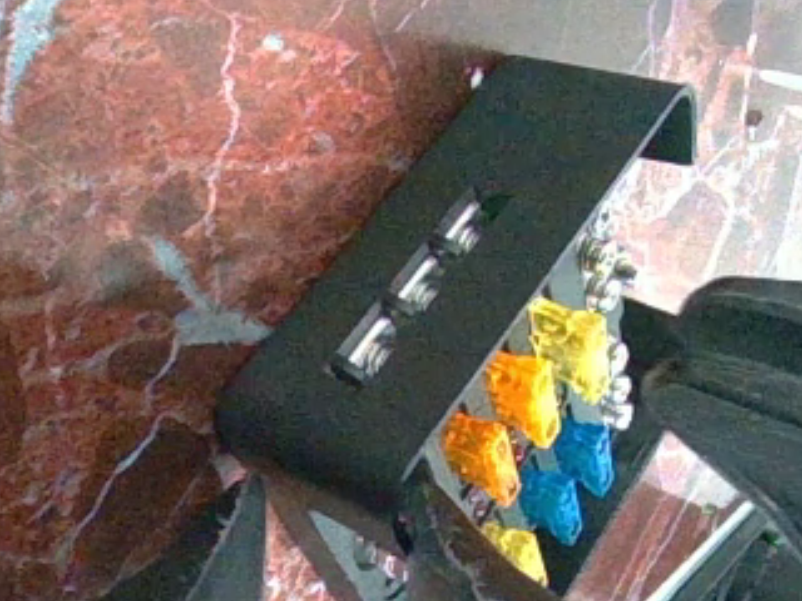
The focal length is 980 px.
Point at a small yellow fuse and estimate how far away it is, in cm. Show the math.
Pixel: (567, 334)
Edge pixels: (540, 353), (605, 347)
Apparent span = sqrt((605 - 540)**2 + (353 - 347)**2) = 65 px
Actual span ~ 1.0 cm
Distance = focal length * actual span / apparent span = 980 * 1.0 / 65 = 15.1 cm
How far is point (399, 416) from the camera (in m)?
0.13
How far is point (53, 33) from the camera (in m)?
0.10
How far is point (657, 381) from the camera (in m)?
0.14
